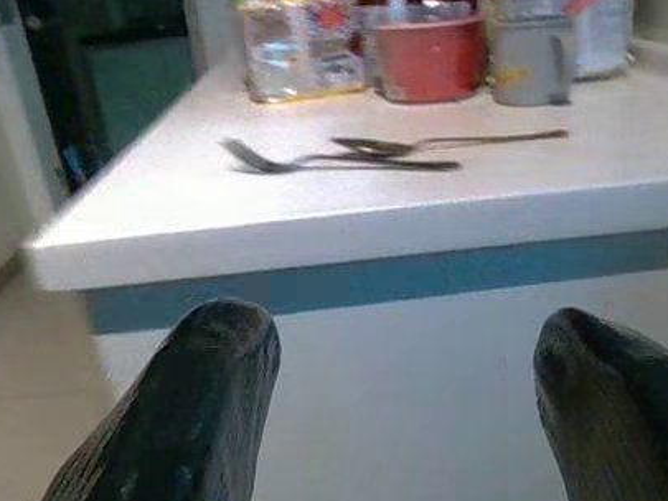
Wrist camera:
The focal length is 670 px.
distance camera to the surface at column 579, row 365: 3.4 in
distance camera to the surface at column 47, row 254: 16.5 in
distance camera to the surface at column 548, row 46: 25.1 in
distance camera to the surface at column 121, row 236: 16.6 in
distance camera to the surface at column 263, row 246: 17.0 in
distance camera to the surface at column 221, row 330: 3.4 in
